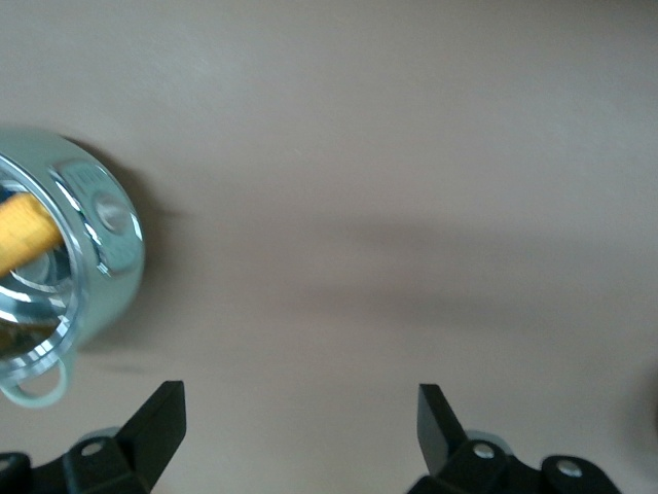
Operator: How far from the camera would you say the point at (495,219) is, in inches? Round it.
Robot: 19 inches
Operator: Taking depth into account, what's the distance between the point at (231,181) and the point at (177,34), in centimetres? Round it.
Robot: 17 centimetres
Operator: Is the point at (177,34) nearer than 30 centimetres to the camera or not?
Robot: nope
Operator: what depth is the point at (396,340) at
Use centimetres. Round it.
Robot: 52 centimetres
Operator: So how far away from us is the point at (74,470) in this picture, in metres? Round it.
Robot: 0.10 metres
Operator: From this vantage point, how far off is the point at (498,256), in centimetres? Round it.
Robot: 50 centimetres
